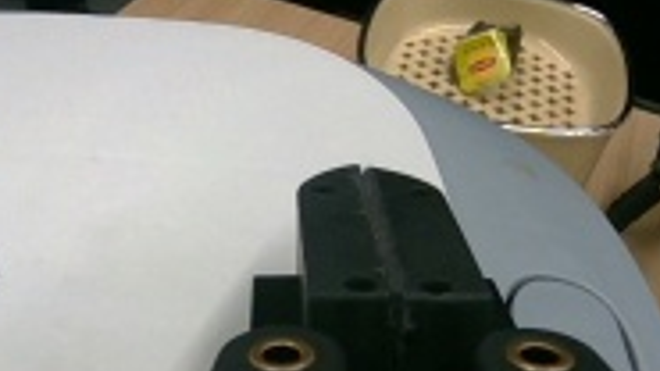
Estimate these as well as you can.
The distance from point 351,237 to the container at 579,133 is 11.9 inches.
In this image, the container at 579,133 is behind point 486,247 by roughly 9.6 inches.
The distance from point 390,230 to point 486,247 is 1.4 inches.
